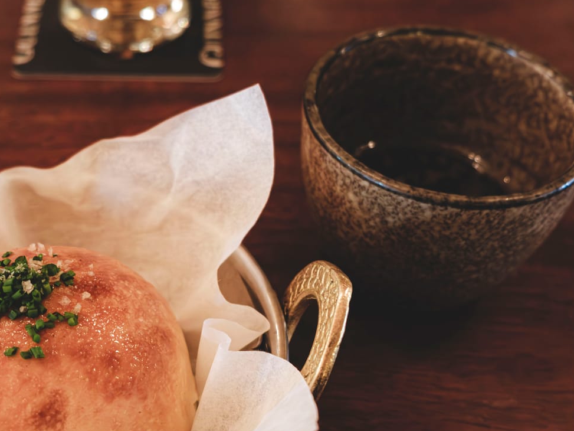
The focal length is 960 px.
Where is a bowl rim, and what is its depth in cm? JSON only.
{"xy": [432, 193], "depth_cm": 29.4}
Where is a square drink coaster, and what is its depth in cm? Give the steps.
Position in the image: (88, 62)
Opposite edges: (17, 34), (220, 41)
Apparent size = √((220 − 17)² + (41 − 34)²) = 203 px
Physical size ≈ 10.1 cm
Depth = focal length × physical size ÷ apparent size = 960 × 10.1 ÷ 203 = 47.8 cm
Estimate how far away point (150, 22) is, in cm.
48.4
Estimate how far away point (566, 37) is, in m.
0.493
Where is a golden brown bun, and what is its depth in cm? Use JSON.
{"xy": [58, 395], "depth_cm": 27.4}
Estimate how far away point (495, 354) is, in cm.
34.8
